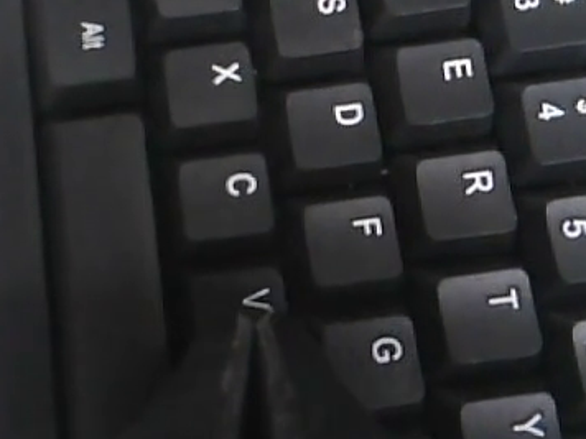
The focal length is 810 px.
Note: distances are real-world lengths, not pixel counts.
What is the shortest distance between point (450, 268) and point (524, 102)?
1.17 inches

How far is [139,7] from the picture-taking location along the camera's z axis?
13.4cm

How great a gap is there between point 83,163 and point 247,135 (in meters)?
0.027

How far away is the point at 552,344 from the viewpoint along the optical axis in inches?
5.08

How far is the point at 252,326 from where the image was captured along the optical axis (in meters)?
0.111

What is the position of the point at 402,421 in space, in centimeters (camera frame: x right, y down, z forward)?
(1.6, 3.1, 12.6)

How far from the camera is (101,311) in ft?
0.410

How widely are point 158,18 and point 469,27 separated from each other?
0.052 m

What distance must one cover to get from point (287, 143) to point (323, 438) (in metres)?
0.060

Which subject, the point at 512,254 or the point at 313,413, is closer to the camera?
the point at 313,413

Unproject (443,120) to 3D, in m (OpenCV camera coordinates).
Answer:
(0.024, -0.016, 0.132)

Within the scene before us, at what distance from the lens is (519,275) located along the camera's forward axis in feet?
0.423

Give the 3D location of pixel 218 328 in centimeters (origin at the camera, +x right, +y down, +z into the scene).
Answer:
(-1.0, 1.5, 11.1)

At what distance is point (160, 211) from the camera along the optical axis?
129 millimetres

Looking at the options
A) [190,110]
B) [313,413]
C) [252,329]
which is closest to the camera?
[313,413]

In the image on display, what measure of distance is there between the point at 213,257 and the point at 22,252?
3.1 centimetres

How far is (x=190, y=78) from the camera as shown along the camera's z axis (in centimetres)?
13.1

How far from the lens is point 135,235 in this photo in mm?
127

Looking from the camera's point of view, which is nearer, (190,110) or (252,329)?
(252,329)

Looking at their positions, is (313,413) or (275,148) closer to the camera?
(313,413)

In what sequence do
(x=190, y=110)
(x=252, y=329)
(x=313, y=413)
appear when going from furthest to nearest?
(x=190, y=110)
(x=252, y=329)
(x=313, y=413)

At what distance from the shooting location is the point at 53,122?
0.130 meters

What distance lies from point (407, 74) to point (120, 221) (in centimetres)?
5.2
